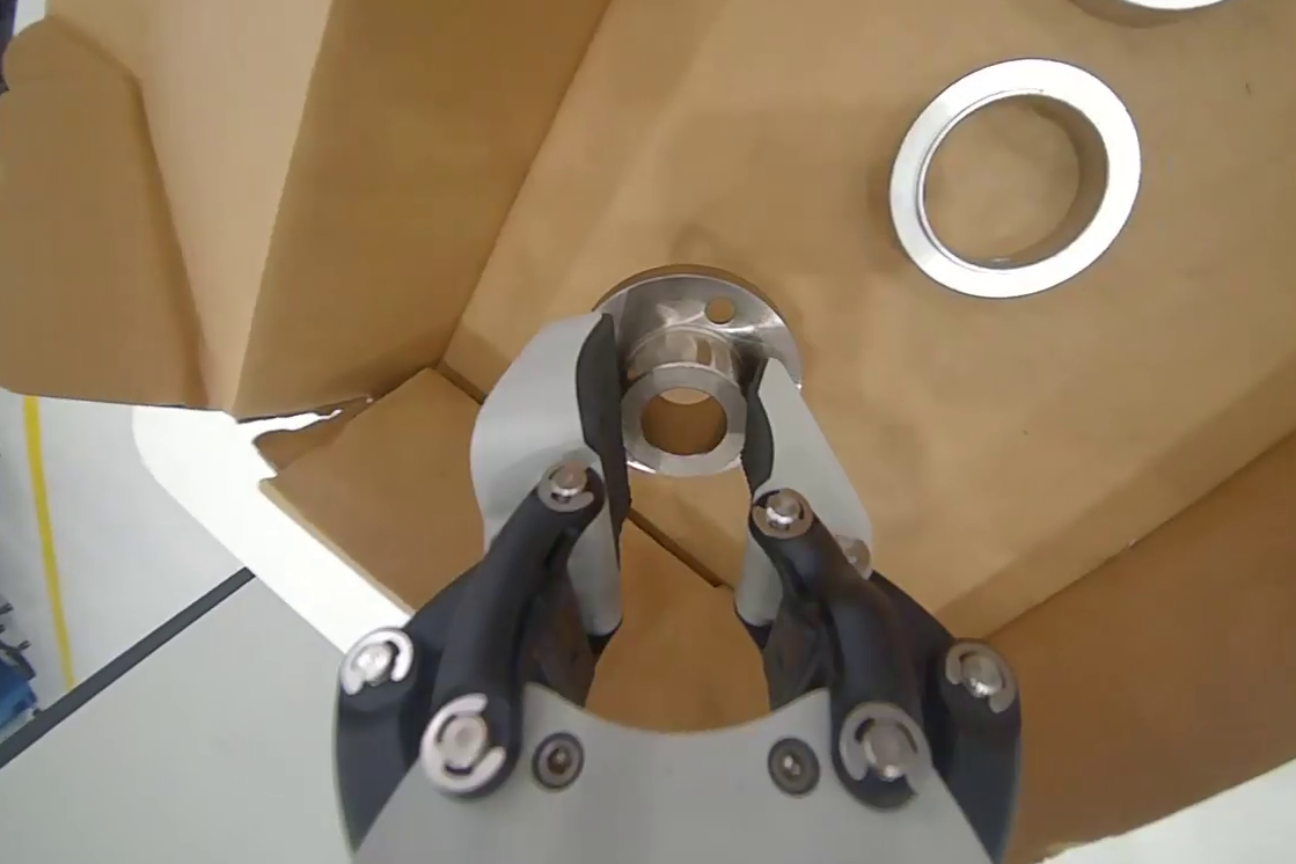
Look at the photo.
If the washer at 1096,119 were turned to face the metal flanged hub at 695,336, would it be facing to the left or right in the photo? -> left
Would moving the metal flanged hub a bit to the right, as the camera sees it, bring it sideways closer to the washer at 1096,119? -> yes
